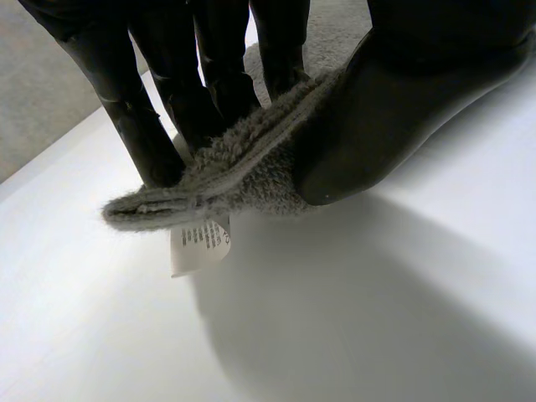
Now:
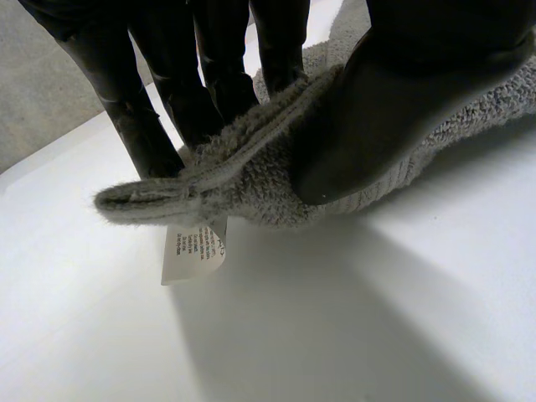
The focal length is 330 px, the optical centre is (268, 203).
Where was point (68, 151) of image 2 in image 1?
[50, 166]
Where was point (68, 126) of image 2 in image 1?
[47, 140]
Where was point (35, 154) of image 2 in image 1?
[17, 173]
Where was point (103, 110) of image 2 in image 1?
[80, 121]
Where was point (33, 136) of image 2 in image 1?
[13, 154]
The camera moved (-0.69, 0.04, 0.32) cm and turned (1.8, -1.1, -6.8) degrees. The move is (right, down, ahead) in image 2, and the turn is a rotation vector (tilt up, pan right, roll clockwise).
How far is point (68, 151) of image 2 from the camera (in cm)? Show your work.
Match in image 1: (50, 166)
Lens distortion: small
Without the rotation = (50, 166) rotated by (-1.8, 1.1, 6.8) degrees = (65, 152)
Parallax in x = 65 - 68 = -3 px, too small to triangulate
Depth ≈ 51.8 cm
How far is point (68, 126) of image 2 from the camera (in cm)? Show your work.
Match in image 1: (47, 140)
Lens distortion: small
Without the rotation = (47, 140) rotated by (-1.8, 1.1, 6.8) degrees = (66, 127)
Parallax in x = 66 - 68 = -2 px, too small to triangulate
Depth ≈ 60.6 cm
